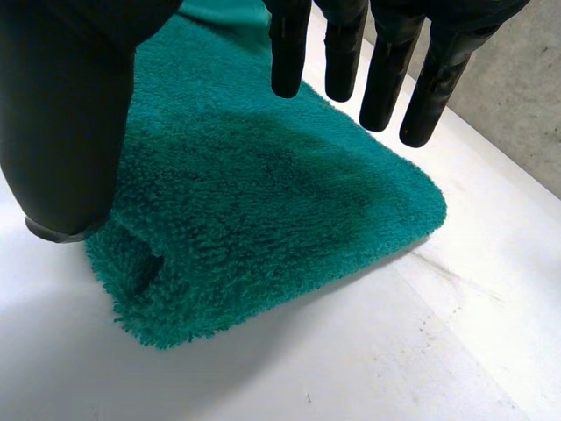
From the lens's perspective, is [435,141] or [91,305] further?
[435,141]

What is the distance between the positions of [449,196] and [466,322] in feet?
0.484

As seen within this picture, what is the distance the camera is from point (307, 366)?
12.8cm

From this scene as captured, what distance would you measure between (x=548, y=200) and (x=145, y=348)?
605 millimetres

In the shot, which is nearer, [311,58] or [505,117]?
[311,58]

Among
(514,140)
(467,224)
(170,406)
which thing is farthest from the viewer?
(514,140)

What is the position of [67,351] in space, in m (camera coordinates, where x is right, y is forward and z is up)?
(-0.064, 0.104, -0.043)

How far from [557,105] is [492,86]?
4.04 inches

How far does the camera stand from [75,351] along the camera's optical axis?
0.104 m

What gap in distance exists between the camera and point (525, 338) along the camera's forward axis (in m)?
0.211

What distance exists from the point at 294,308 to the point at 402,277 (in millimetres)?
81

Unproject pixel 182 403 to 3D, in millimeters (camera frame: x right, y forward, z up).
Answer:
(-29, 106, -61)

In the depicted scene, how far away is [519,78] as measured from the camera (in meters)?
0.575

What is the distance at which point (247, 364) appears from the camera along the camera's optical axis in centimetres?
12.1

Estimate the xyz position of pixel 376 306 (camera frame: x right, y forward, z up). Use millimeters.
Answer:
(48, 168, -48)

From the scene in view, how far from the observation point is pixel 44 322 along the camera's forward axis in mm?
106

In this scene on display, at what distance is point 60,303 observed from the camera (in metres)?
0.111

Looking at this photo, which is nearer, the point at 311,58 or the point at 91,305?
the point at 91,305

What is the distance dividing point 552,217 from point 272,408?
1.627 feet

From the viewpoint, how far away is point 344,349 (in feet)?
0.463

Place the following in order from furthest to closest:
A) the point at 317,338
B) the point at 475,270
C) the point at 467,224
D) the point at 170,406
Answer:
the point at 467,224 > the point at 475,270 > the point at 317,338 > the point at 170,406

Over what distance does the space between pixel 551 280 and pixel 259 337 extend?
0.956 ft

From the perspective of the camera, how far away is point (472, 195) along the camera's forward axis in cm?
34.4
